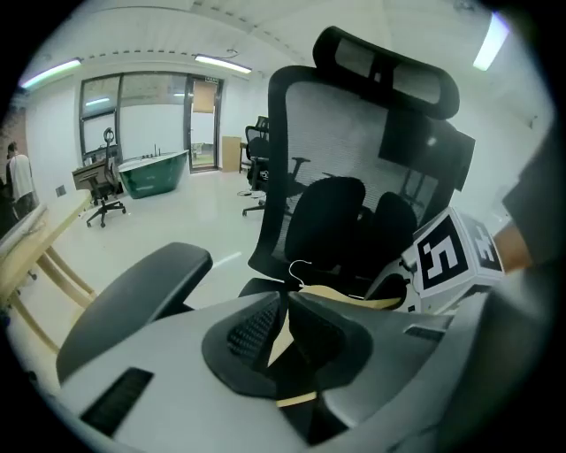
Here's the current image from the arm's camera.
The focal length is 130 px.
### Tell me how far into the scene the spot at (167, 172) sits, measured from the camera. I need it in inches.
92.3in

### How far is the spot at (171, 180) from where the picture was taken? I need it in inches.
99.4in

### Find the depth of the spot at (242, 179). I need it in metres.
3.856m

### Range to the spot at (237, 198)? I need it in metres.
2.551m

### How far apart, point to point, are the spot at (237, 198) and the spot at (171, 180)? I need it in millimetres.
1777mm

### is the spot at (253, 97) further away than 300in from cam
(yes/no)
No

